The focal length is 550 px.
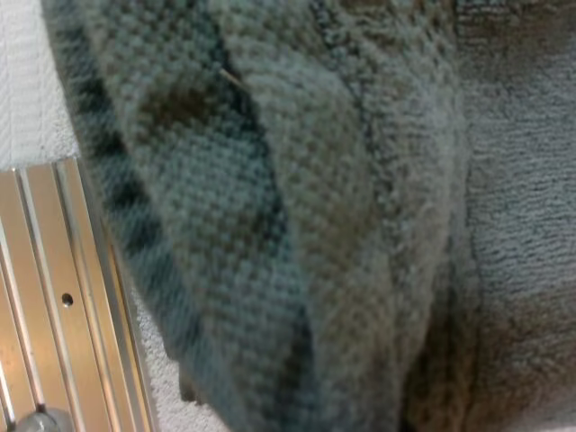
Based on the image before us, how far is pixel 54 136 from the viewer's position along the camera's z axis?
23.1cm

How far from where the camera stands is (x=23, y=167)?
0.772 ft

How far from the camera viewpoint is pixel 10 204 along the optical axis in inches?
9.36

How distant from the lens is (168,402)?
0.788ft

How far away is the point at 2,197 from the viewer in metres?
0.237

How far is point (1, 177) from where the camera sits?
0.236m

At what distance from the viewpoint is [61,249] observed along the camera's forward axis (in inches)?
9.33

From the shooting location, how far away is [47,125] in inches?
9.12
